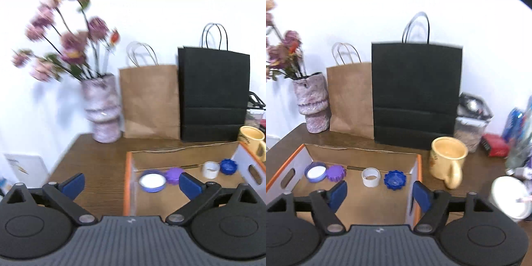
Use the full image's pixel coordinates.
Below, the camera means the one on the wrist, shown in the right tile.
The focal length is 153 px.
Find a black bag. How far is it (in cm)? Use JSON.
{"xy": [416, 91], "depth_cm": 39.6}
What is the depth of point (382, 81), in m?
0.412
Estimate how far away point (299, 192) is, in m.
0.355
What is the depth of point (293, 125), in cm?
79.9
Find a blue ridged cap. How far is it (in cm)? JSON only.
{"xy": [394, 179], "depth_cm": 36.1}
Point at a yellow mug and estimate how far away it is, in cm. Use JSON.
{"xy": [449, 160], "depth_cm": 33.0}
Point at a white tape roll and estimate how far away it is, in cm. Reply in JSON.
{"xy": [370, 177], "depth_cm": 38.9}
